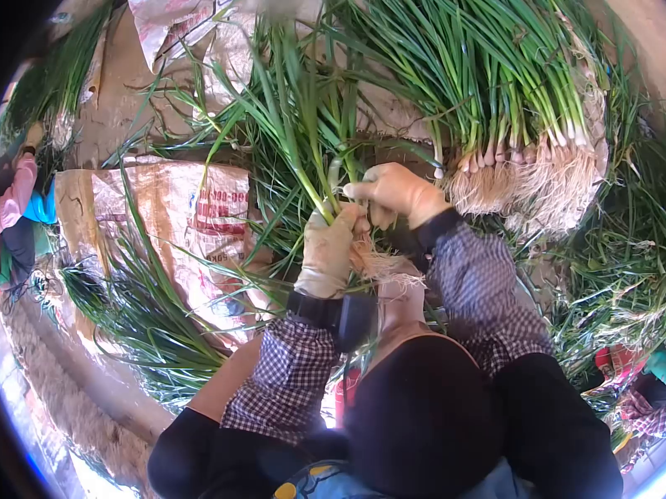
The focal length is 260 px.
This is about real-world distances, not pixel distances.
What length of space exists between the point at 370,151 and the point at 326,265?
25.5 cm

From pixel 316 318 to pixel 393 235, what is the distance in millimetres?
147

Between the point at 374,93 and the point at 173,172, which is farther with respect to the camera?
the point at 173,172

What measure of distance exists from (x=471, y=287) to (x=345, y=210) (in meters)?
0.177

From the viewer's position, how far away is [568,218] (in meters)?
0.291

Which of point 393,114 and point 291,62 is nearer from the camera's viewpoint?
point 291,62

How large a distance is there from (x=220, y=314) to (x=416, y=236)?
1.397ft

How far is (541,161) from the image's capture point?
249mm

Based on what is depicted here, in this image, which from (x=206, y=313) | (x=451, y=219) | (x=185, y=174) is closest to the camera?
(x=451, y=219)

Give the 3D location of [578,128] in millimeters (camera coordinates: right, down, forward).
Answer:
(336, -176, 201)

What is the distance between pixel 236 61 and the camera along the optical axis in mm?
401

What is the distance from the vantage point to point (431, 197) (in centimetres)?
28.4

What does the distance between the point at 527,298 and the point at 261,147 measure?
0.692 m

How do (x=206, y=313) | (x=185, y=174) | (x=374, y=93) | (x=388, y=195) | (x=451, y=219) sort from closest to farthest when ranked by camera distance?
(x=451, y=219)
(x=388, y=195)
(x=374, y=93)
(x=185, y=174)
(x=206, y=313)

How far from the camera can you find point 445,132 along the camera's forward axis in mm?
388

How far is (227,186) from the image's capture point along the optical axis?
0.411 m

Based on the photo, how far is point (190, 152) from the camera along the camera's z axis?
1.536 feet

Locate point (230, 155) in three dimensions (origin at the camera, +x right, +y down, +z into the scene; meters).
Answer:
(-0.203, -0.180, 0.446)

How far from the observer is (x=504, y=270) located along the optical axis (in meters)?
0.254

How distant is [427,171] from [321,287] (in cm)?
29.3

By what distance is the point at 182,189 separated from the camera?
0.467 metres

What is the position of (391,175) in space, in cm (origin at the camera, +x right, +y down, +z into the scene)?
(7.4, -9.6, 31.5)

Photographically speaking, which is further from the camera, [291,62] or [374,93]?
[374,93]
